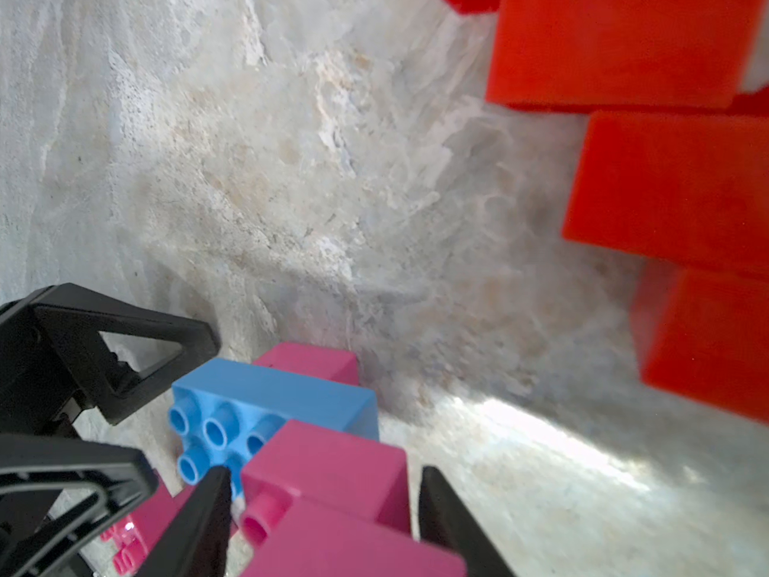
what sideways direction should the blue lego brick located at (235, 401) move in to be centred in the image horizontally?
Right.

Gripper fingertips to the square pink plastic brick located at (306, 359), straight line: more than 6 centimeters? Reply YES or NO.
NO.

